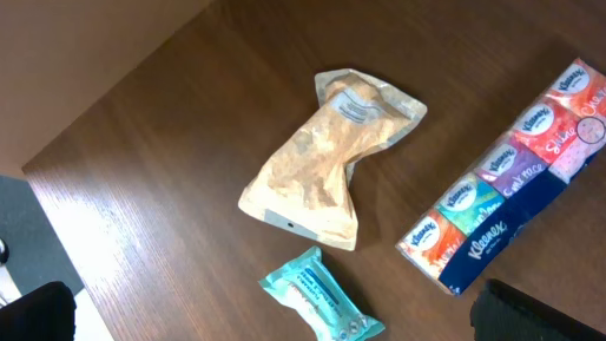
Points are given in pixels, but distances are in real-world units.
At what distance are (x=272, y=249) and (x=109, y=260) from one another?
0.743 ft

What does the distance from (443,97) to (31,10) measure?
1.576 feet

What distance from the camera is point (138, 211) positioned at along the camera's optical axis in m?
0.508

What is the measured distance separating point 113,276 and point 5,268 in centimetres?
128.2

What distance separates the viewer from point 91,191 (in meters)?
0.529

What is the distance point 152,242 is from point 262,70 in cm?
27.3

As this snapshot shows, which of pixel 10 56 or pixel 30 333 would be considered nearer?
pixel 30 333

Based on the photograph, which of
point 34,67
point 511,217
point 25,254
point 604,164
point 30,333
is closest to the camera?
point 30,333

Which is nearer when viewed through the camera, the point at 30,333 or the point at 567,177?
the point at 30,333

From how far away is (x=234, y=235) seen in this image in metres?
0.476

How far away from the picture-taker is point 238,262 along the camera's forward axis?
0.467 metres

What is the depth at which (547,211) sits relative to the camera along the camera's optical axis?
16.47 inches

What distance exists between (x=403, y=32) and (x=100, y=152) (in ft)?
1.481

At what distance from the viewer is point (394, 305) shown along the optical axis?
42.4 centimetres

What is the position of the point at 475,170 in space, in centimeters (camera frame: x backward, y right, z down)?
(-39.4, 17.5, 0.0)

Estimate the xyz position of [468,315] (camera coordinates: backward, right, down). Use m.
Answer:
(-0.085, 0.036, 0.032)

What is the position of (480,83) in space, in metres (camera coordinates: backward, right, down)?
(-0.464, 0.212, -0.104)

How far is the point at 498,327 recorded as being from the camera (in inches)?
2.91

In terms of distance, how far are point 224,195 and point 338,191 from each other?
15.1 cm

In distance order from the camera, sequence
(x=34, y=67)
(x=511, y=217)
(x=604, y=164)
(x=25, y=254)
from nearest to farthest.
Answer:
1. (x=511, y=217)
2. (x=604, y=164)
3. (x=34, y=67)
4. (x=25, y=254)

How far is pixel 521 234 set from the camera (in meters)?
0.418

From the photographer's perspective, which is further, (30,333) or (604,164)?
(604,164)

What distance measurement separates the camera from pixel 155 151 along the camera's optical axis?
525 mm
